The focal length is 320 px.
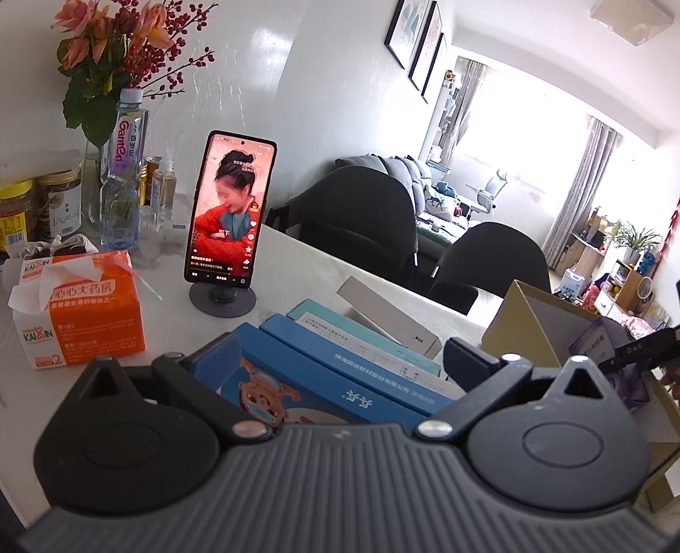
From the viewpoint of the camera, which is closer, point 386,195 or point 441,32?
point 386,195

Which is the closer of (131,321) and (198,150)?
(131,321)

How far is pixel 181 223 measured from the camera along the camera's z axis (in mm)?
449

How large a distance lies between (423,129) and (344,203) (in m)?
2.641

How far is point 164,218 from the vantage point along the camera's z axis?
1.474 feet

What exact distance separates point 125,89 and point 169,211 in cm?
22.2

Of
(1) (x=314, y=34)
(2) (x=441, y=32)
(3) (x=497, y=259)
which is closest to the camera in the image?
(1) (x=314, y=34)

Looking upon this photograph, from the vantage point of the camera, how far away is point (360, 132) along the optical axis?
1553mm

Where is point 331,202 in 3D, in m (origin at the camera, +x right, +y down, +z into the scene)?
(-0.042, -0.230, 1.183)

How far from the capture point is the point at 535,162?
12.540ft

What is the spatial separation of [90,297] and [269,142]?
231mm

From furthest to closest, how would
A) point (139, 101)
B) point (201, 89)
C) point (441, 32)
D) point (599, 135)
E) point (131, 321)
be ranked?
point (599, 135) → point (441, 32) → point (201, 89) → point (139, 101) → point (131, 321)

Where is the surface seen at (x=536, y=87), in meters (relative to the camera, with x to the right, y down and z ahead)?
(2.676, -2.417, 3.267)

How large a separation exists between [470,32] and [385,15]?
2655 millimetres

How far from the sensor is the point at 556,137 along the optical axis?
354.7cm

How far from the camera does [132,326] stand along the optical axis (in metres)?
0.232

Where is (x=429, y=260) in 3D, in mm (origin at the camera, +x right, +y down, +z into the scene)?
(351, -11, 1256)

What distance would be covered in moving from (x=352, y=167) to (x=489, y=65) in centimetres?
371.1

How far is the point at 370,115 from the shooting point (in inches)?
61.85

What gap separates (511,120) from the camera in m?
3.758

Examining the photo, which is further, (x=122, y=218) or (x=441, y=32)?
(x=441, y=32)

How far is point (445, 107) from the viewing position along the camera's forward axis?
364.2 cm

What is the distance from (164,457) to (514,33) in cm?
392.4
